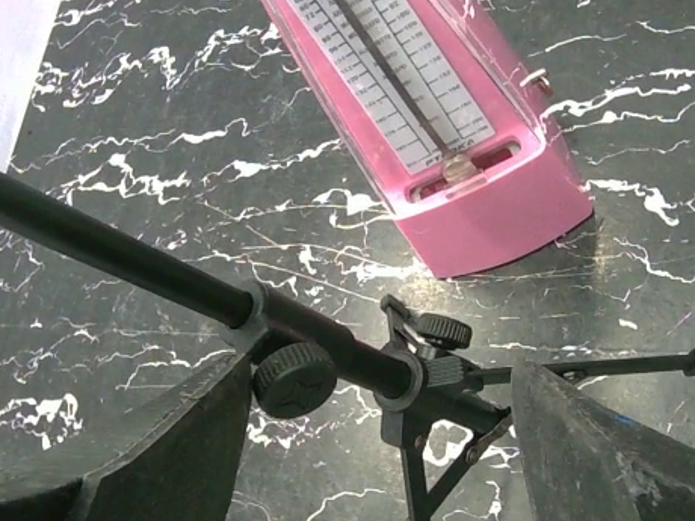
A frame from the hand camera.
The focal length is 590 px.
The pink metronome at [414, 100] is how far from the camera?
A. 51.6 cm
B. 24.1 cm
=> B. 24.1 cm
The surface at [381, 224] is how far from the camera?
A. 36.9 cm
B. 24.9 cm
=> A. 36.9 cm
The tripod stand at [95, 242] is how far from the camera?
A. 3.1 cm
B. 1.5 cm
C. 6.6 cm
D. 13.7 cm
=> D. 13.7 cm
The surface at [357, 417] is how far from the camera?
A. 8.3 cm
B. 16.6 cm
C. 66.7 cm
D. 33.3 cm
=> D. 33.3 cm
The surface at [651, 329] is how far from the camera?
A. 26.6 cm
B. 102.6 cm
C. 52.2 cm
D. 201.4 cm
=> A. 26.6 cm
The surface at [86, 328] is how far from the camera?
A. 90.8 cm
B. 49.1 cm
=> B. 49.1 cm
